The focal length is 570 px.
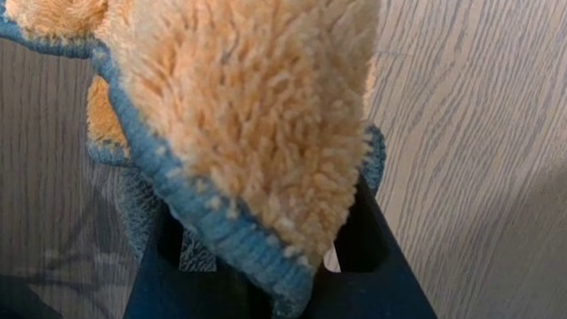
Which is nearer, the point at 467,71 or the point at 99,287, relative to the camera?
the point at 467,71

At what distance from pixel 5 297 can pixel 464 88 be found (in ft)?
1.462

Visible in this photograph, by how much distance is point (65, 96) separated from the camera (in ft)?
1.377

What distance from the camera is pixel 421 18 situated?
0.407 metres

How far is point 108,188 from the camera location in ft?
1.525

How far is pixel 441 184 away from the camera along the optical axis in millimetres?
483

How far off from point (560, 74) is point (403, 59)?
0.117 meters

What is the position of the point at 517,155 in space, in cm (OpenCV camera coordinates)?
(18.2, -0.4, 47.3)

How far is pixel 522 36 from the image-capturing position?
1.381 ft

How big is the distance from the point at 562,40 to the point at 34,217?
44.0 centimetres

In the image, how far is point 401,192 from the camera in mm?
485

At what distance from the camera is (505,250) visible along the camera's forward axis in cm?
52.2

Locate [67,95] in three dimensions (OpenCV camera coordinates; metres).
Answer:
(-0.169, -0.049, 0.419)

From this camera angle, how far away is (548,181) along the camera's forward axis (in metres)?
0.487

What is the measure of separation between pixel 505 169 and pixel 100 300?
1.220ft

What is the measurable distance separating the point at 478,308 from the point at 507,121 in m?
0.192

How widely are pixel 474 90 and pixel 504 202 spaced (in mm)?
110

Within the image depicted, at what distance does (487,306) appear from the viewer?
554 mm

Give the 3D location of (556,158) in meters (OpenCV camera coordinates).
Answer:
(0.213, -0.002, 0.476)
